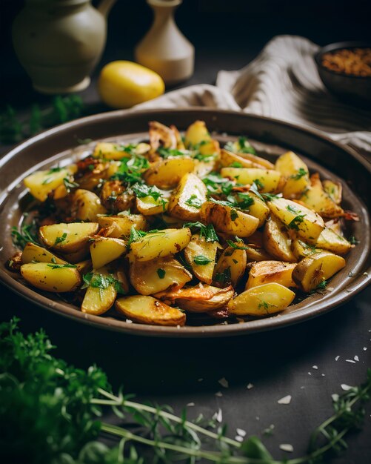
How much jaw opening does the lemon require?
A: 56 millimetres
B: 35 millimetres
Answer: A: 56 millimetres
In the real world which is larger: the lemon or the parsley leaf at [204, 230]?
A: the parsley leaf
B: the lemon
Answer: B: the lemon
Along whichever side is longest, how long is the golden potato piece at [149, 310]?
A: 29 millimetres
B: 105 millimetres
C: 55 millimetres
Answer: C: 55 millimetres
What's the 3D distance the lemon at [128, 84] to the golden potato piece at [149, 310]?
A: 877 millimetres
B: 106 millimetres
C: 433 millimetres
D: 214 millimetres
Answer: C: 433 millimetres
